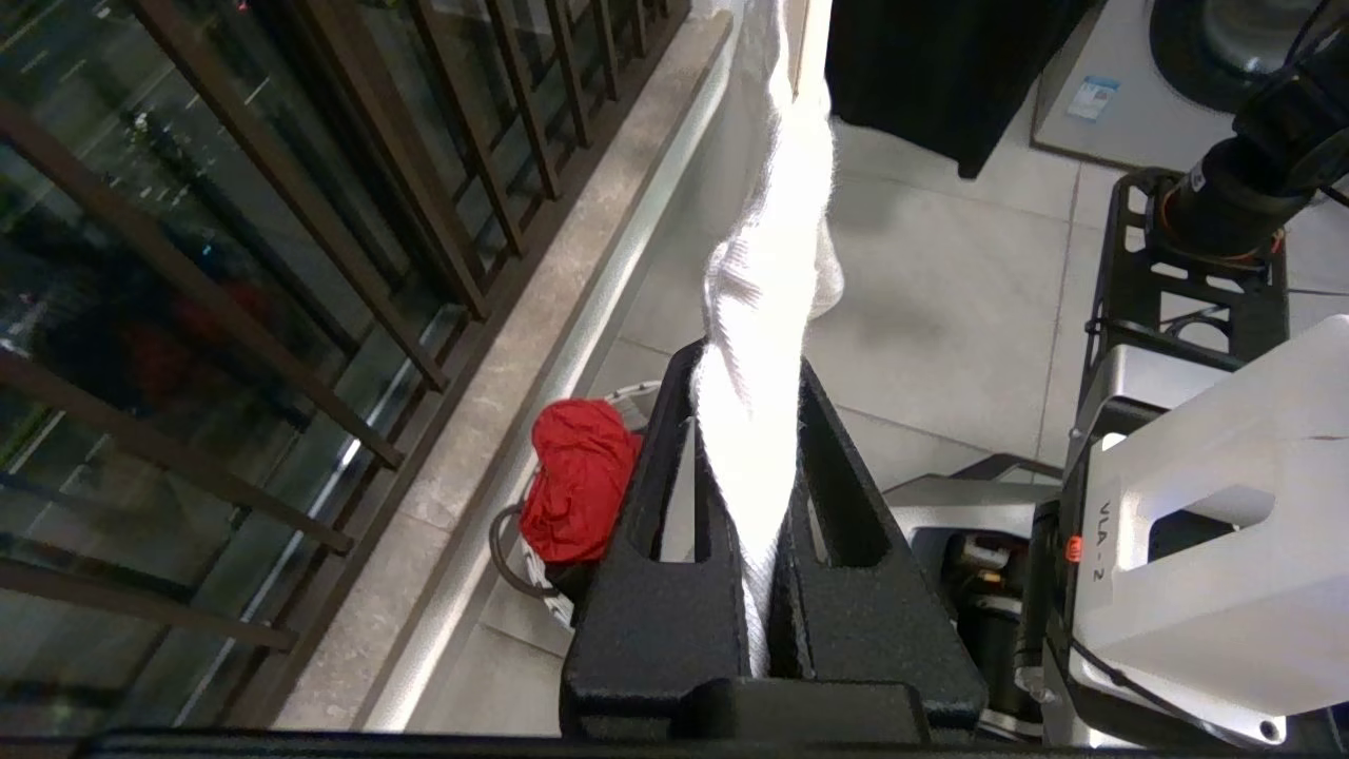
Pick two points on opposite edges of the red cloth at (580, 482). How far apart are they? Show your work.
Real size ≈ 21.0 cm
Endpoints: (570, 562), (591, 400)
Size in pixels = √((591 - 570)² + (562 - 400)²) = 163 px
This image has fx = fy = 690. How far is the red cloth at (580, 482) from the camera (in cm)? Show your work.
Depth = focal length × real size / size in pixels = 690 × 21.0 / 163 = 88.9 cm
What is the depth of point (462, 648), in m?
1.090
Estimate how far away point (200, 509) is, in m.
0.704
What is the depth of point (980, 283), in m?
1.414
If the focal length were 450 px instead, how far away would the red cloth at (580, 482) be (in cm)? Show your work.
Depth = focal length × real size / size in pixels = 450 × 21.0 / 163 = 58.0 cm
